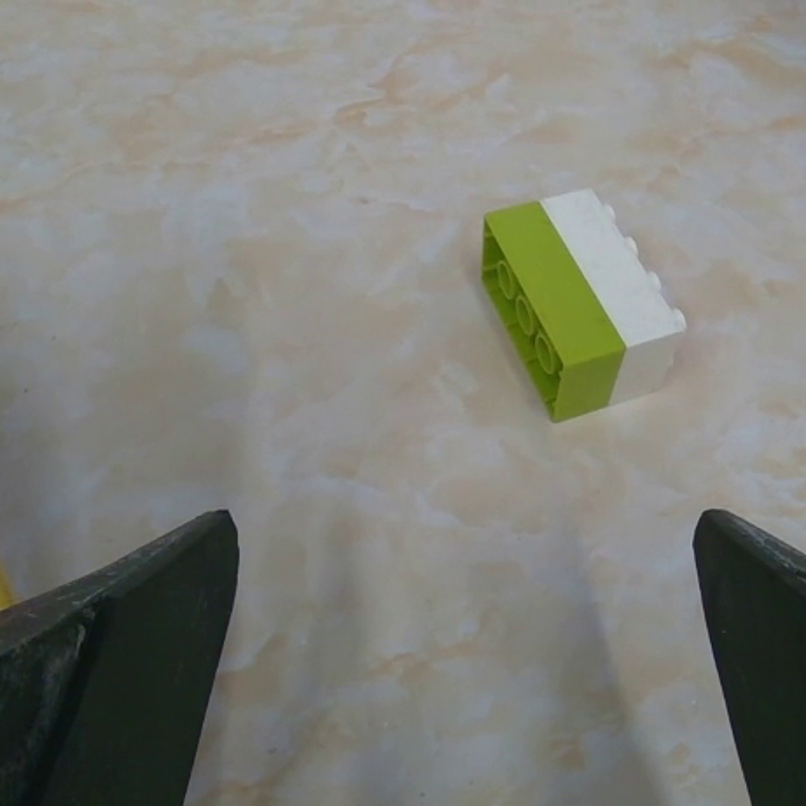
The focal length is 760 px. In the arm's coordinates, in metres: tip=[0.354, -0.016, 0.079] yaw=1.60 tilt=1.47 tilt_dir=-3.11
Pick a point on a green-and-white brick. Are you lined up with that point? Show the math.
Green-and-white brick: at (579, 306)
Where the gripper would land, going straight down: (468, 637)
Gap right in the image ≈ 0.031 m
Gap up in the image ≈ 0.087 m
Image right, in the arm's axes = (cos(yaw), sin(yaw)) = (cos(1.60), sin(1.60)) = (-0.029, 1.000)
Image up, in the arm's axes = (-sin(yaw), cos(yaw)) = (-1.000, -0.029)
Move = gap right · image right + gap up · image up = 0.031 · (-0.029, 1.000) + 0.087 · (-1.000, -0.029) = (-0.088, 0.028) m
New position = tip + move = (0.354, -0.016) + (-0.088, 0.028) = (0.266, 0.012) m
Distance to move = √((-0.088)² + 0.028²) = 0.092 m
Lined up (within 0.02 m)? 0.092 ≥ 0.02, so no
